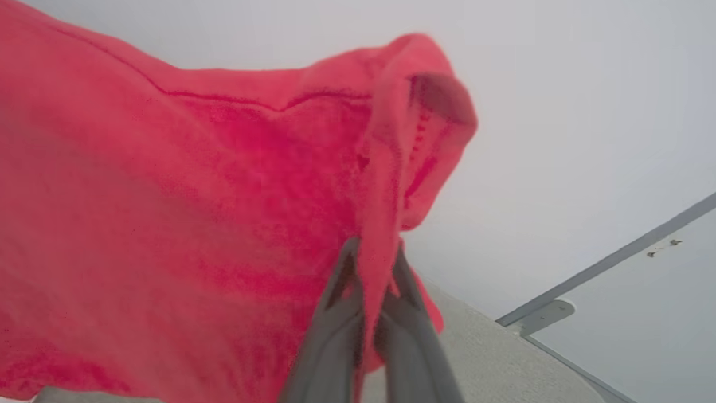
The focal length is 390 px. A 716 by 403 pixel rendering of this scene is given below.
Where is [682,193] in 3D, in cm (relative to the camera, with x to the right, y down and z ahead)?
(36.6, -0.9, 43.0)

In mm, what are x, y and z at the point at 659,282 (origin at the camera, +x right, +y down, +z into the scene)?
(426, 115, 549)

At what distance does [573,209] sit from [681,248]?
0.469 feet

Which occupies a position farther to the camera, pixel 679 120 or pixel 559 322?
pixel 559 322

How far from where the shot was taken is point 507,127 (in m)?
0.451

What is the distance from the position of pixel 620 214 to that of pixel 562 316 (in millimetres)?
276

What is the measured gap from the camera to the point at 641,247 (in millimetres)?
512

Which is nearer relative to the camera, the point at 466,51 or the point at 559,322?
the point at 466,51

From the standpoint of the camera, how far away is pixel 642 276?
1.813ft

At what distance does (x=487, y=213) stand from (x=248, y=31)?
0.404 metres

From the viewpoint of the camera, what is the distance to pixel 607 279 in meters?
0.584

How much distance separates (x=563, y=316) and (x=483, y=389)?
334 millimetres

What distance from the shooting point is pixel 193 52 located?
1.768ft

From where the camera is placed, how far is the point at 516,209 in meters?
0.539

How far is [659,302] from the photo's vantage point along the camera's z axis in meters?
0.578

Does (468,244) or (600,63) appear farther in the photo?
(468,244)

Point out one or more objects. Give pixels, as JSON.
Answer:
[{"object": "garment", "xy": [132, 210]}]

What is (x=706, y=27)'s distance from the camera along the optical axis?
12.12 inches
